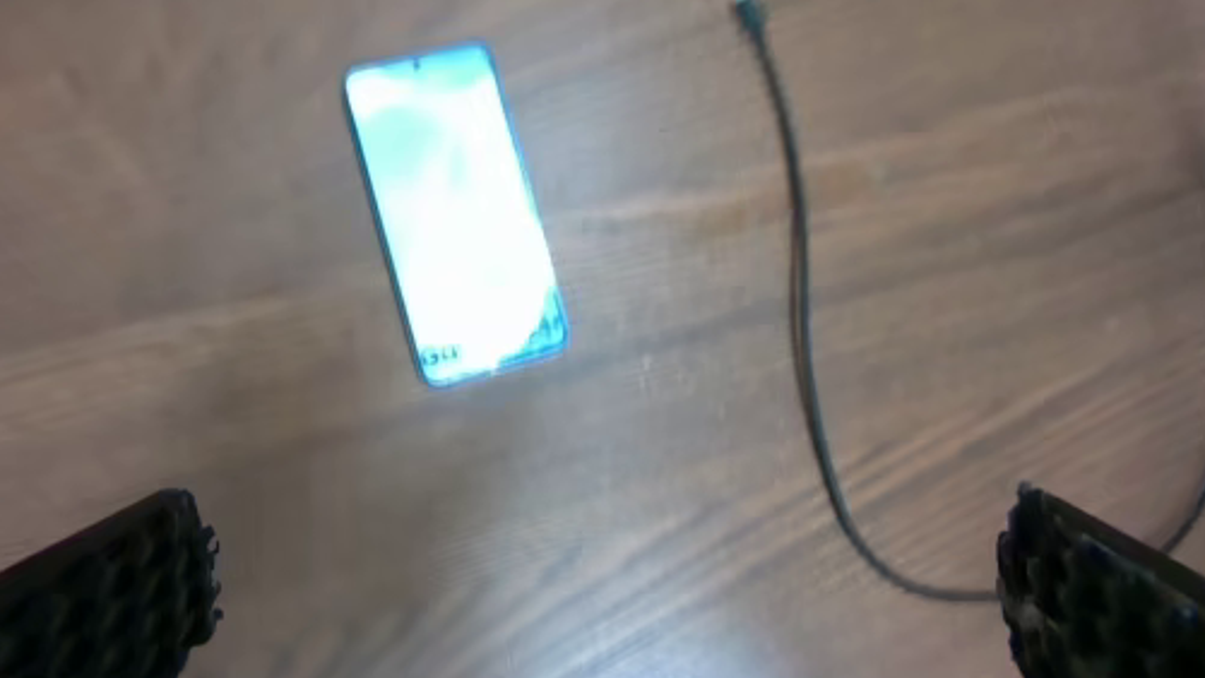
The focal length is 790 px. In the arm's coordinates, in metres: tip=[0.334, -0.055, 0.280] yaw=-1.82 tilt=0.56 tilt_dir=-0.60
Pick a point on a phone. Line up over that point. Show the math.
Phone: pixel (462, 234)
Going straight down, the gripper lands at: (454, 365)
Error right in the picture ~ 0.003 m
Error up in the picture ~ 0.064 m
Picture right, in the arm's axes = (cos(yaw), sin(yaw)) = (cos(-1.82), sin(-1.82)) = (-0.247, -0.969)
Picture up, in the arm's axes = (-sin(yaw), cos(yaw)) = (0.969, -0.247)
Move = error right * picture right + error up * picture up = 0.003 * (-0.247, -0.969) + 0.064 * (0.969, -0.247) = (0.061, -0.019) m
New position = tip + move = (0.334, -0.055) + (0.061, -0.019) = (0.395, -0.074) m
Length of the move = sqrt(0.061**2 + (-0.019)**2) = 0.064 m
Lined up already (within 0.02 m)? 0.064 >= 0.02, so no
